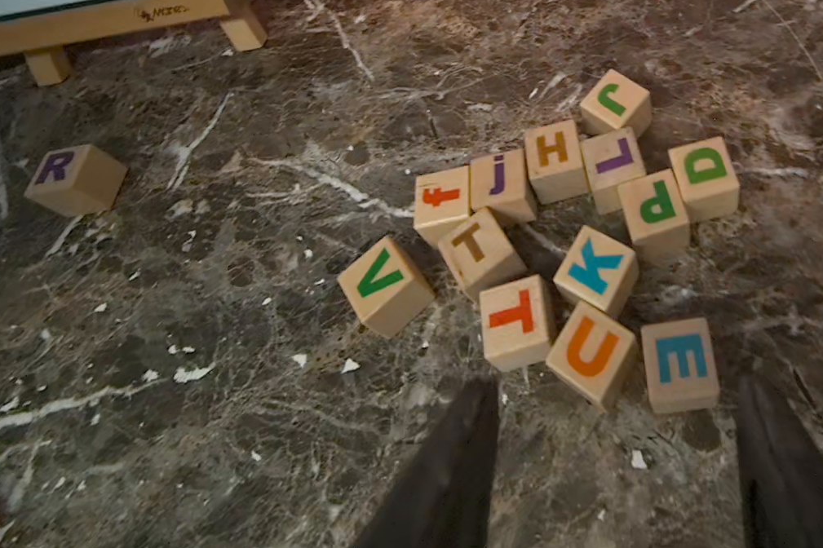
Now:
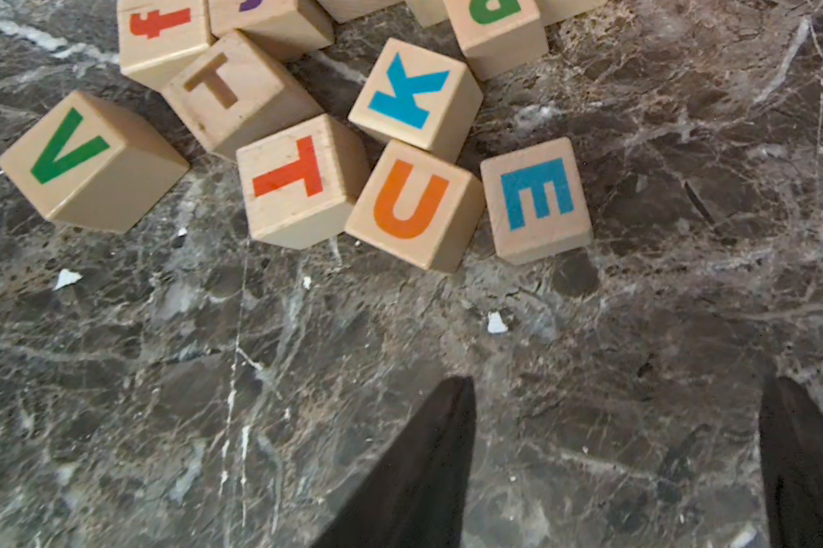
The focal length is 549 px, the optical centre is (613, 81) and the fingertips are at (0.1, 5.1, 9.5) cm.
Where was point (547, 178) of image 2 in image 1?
[689, 347]
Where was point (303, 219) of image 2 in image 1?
[518, 350]
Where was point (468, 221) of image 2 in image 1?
[625, 371]
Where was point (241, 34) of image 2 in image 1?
[489, 210]
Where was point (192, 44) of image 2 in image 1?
[458, 214]
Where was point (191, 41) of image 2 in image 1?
[458, 211]
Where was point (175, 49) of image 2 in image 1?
[448, 216]
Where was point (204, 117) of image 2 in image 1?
[462, 265]
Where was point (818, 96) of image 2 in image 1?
out of view
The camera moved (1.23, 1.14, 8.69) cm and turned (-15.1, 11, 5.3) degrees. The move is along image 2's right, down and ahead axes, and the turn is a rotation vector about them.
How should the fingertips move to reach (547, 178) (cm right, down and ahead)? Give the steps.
Same point in image 1: (689, 347)
Lens distortion: small
With the camera's turn undone = (689, 347) rotated by (15.1, -11, -5.3) degrees = (596, 181)
Parallax in x = 596 - 547 = 49 px
Pixels from centre = 596 - 613 = -17 px
Depth = (focal length * move right - pixels from centre * move ahead) / parallax = (549 * 1.23 - (-17) * 8.69) / 49 = (675.27 - (-147.73)) / 49 = 823 / 49 = 16.8 cm
Right of the camera ≈ -2.0 cm
Down from the camera ≈ 2.8 cm
From the fingertips = (right, down, depth) - fingertips = (-2.0, 2.8, 16.8) - (0.1, 5.1, 9.5) = (-2.1, -2.3, 7.3) cm
Between the fingers? no
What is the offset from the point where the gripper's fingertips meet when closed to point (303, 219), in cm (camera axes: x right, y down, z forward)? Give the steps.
Same point in image 1: (518, 350)
Lens distortion: small
With the camera's turn undone = (518, 350) rotated by (15.1, -11, -5.3) degrees = (436, 207)
Parallax in x = 436 - 303 = 133 px
Pixels from centre = 436 - 613 = -177 px
Depth = (focal length * move right - pixels from centre * move ahead) / parallax = (549 * 1.23 - (-177) * 8.69) / 133 = (675.27 - (-1538.13)) / 133 = 2213.4 / 133 = 16.6 cm
Right of the camera ≈ -9.4 cm
Down from the camera ≈ 3.9 cm
From the fingertips = (right, down, depth) - fingertips = (-9.4, 3.9, 16.6) - (0.1, 5.1, 9.5) = (-9.5, -1.2, 7.1) cm
Between the fingers? no
